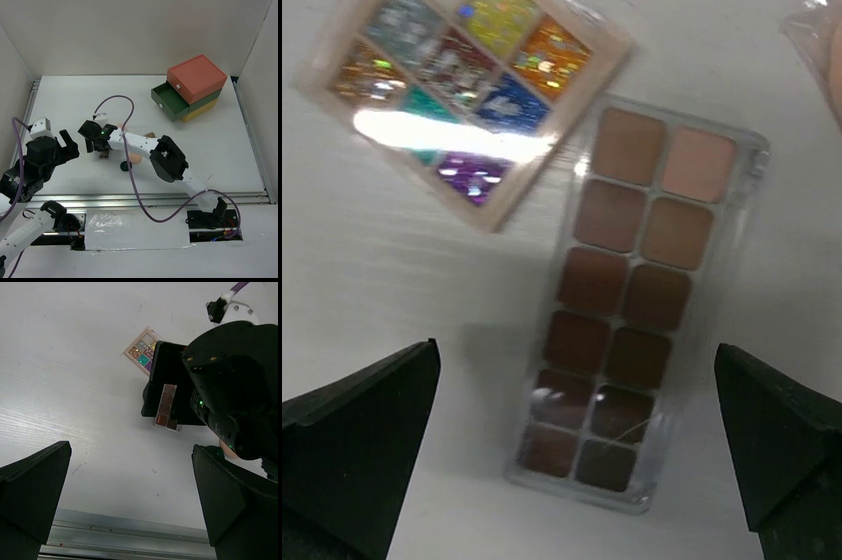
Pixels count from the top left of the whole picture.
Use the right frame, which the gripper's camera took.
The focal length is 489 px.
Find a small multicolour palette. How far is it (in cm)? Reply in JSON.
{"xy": [464, 106], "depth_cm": 14.7}
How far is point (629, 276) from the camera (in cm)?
15.7
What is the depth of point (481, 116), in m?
0.147
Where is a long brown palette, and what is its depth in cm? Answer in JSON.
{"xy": [626, 360], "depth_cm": 16.4}
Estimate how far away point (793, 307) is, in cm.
15.7
